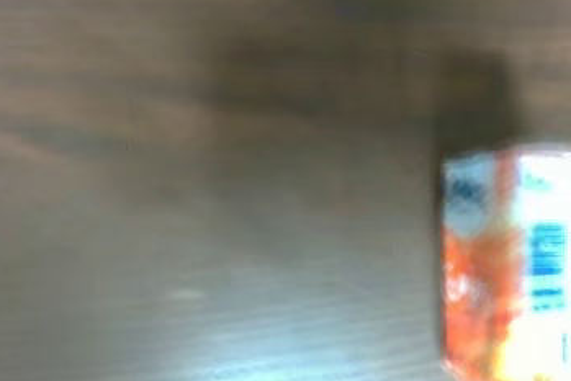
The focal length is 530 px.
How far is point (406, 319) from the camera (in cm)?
17.7
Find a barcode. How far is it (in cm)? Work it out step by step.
Position in the image: (548, 236)
Opposite edges: (546, 224), (546, 309)
Apparent size = 309 - 224 = 85 px
Actual size ≈ 2.1 cm
Depth = focal length · actual size / apparent size = 530 · 2.1 / 85 = 13.1 cm
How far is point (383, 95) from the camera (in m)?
0.17
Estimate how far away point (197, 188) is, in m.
0.17
